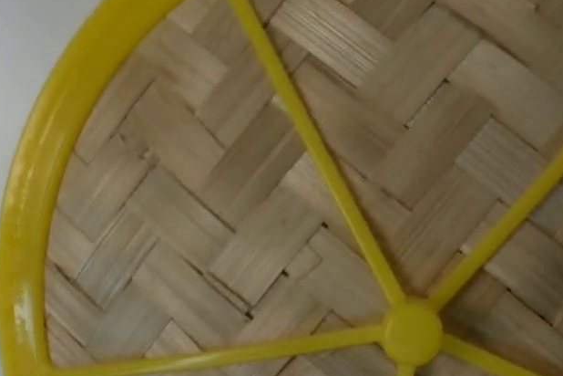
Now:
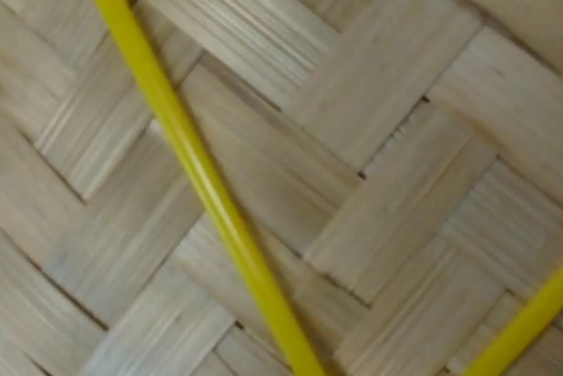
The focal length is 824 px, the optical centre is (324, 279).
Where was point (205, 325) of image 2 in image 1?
[302, 226]
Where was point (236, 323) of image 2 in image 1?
[322, 223]
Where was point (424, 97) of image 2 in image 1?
[445, 79]
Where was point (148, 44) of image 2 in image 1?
[274, 50]
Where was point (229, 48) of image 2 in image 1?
[324, 52]
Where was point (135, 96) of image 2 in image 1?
[264, 81]
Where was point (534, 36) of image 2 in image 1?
[511, 45]
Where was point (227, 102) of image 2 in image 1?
[322, 83]
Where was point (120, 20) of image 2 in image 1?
[257, 36]
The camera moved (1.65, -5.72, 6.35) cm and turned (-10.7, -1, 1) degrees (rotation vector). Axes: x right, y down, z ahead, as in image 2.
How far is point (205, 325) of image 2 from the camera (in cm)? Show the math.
Match in image 1: (302, 226)
Lens distortion: small
With the camera's turn undone = (302, 226) rotated by (10.7, 1, -1) degrees = (314, 68)
Parallax in y = 68 − 325 = -257 px
Pixels from centre = 68 − 279 = -211 px
Depth = (focal length × move down − pixels from centre × move ahead) ÷ parallax = (824 × (-5.72) − (-211) × 6.35) ÷ (-257) = (-4713.28 − (-1339.85)) ÷ (-257) = -3373.43 ÷ (-257) = 13.1 cm
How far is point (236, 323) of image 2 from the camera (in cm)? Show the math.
Match in image 1: (322, 223)
Lens distortion: small
With the camera's turn undone = (322, 223) rotated by (10.7, 1, -1) degrees = (334, 64)
Parallax in y = 64 − 323 = -259 px
Pixels from centre = 64 − 279 = -215 px
Depth = (focal length × move down − pixels from centre × move ahead) ÷ parallax = (824 × (-5.72) − (-215) × 6.35) ÷ (-259) = (-4713.28 − (-1365.25)) ÷ (-259) = -3348.03 ÷ (-259) = 12.9 cm
